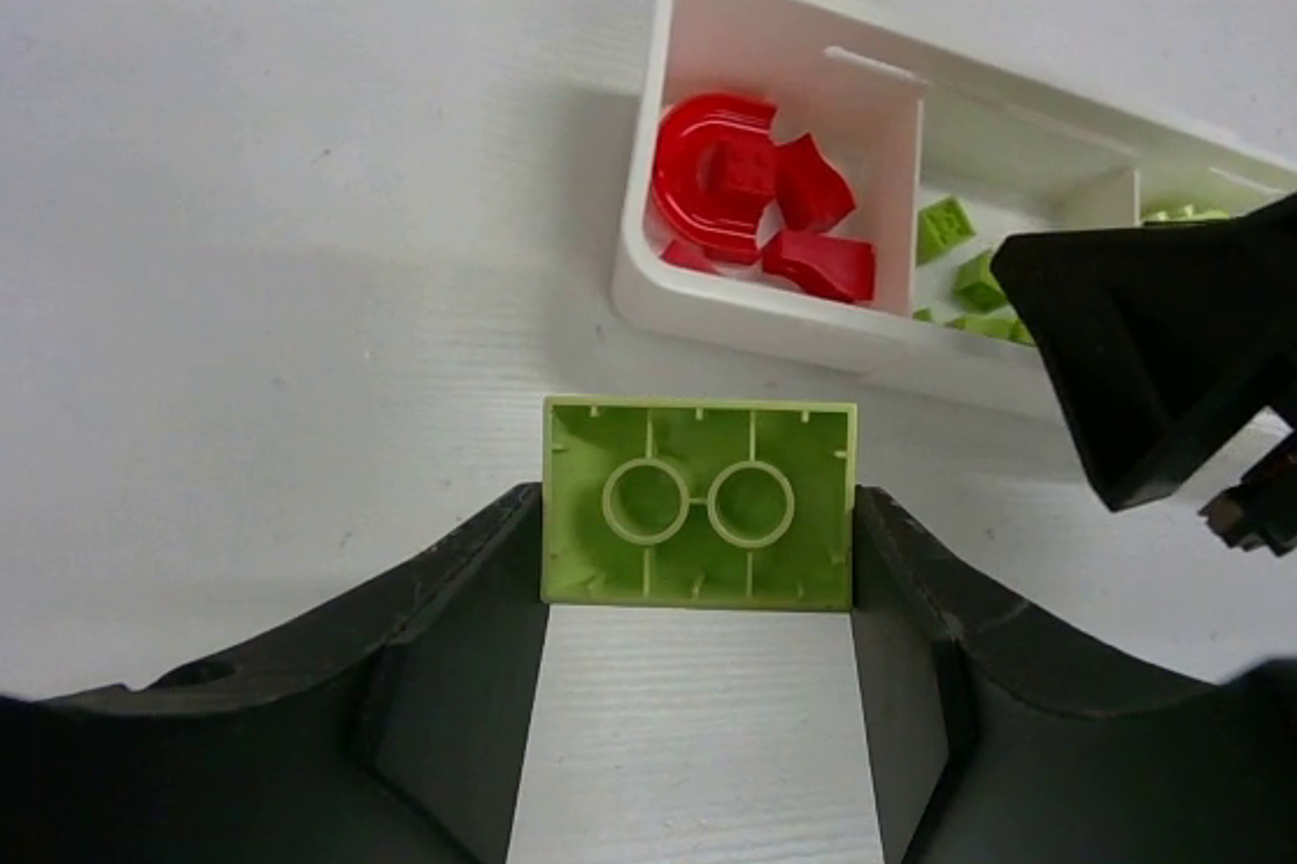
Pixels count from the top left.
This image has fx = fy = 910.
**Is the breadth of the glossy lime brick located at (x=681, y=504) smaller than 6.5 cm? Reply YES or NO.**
YES

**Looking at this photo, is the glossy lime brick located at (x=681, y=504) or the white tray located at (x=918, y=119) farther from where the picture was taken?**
The white tray is more distant.

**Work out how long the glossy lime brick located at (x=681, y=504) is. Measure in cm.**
4.7 cm.

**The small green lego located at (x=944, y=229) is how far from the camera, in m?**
0.306 m, roughly.

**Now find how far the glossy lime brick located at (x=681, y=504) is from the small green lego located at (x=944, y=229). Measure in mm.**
roughly 200 mm

